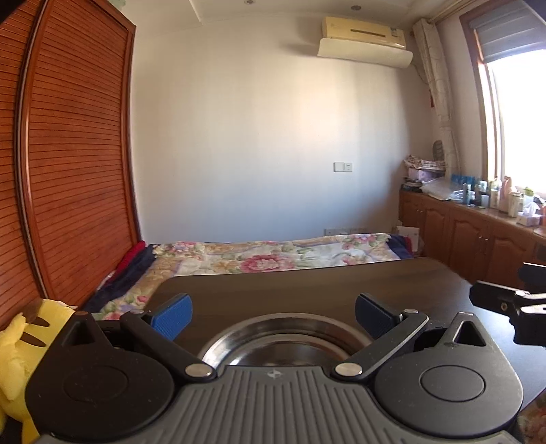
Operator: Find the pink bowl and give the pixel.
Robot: The camera can't see the pink bowl from here.
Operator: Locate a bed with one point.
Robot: column 266, row 254
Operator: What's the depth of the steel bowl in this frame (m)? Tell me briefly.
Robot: The steel bowl sits about 0.26 meters away.
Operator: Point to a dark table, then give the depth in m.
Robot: column 307, row 283, 0.51 meters
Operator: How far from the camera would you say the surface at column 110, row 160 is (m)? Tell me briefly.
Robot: 0.97 meters or so.
